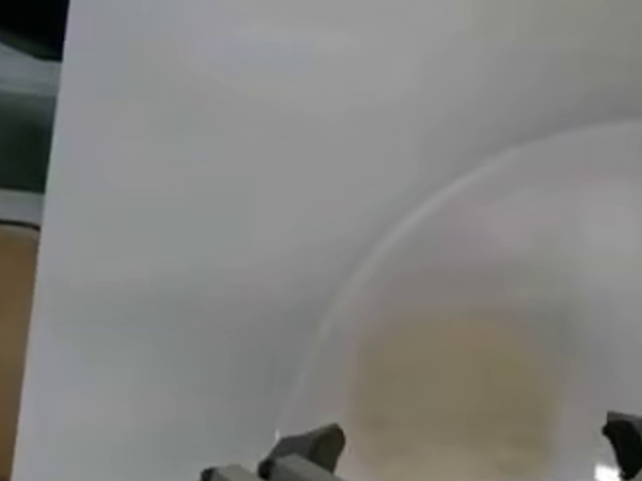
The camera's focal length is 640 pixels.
### Which of the spot at pixel column 220, row 392 and the spot at pixel column 639, row 480 is at the front, depth-wise?
the spot at pixel column 639, row 480

### What is the Euclidean distance between the spot at pixel column 460, row 142 and the spot at pixel column 220, row 392 (cm)? A rough figure will do. Say it as you would aloud.
fifteen centimetres

### Taking 50 centimetres as the threshold, is the spot at pixel column 460, row 142 beyond it from the camera? Return a boolean.
false

### distance camera the spot at pixel column 402, row 154
(Unit: cm) A rough figure will do. Say it as you would aloud.
twenty-eight centimetres

### Report the point-to-point distance between the spot at pixel column 402, row 154 and the spot at pixel column 594, row 208. (Unit: cm) A rough figure will do. Say it as you would aloud.
nine centimetres

### Which is further off, the spot at pixel column 594, row 208 or the spot at pixel column 156, row 189?
the spot at pixel column 156, row 189

